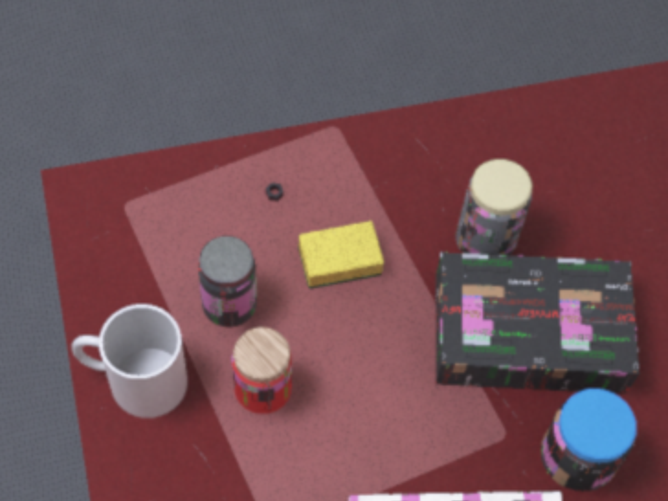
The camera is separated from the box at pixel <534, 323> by 141cm.
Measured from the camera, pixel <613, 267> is 145cm away.
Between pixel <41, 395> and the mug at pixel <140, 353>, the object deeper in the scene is pixel <41, 395>.
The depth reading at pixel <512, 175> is 142cm.
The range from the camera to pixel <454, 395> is 143cm.
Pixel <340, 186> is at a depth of 156cm.
